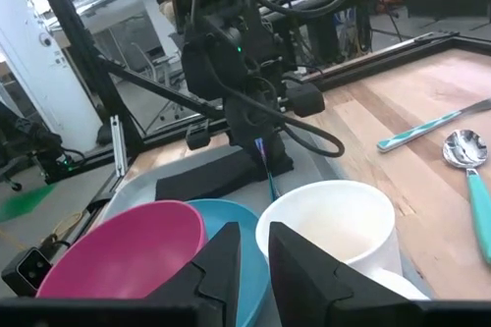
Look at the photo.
Laterally, the cup located at (338, 211) lies away from the gripper tips by 7.5 cm right.
Laterally, the spoon located at (464, 150) lies away from the gripper tips by 25.3 cm right.
Laterally, the round blue plate located at (220, 211) lies away from the gripper tips by 1.4 cm left.
Ignoring sideways offset, the spoon located at (464, 150) is ahead of the fingertips along the tool axis by 23.7 cm.
Measured from the camera, the round blue plate located at (220, 211) is 38.5 cm away.
